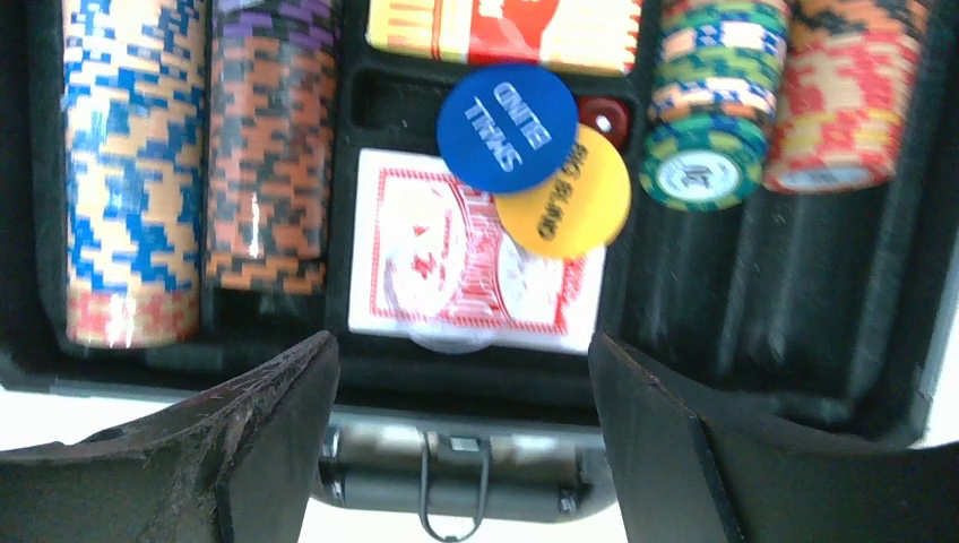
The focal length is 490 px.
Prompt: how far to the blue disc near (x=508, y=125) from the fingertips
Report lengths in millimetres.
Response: 74mm

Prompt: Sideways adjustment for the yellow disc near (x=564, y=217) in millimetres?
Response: right by 34mm

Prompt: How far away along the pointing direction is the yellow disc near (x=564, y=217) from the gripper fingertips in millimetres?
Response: 46mm

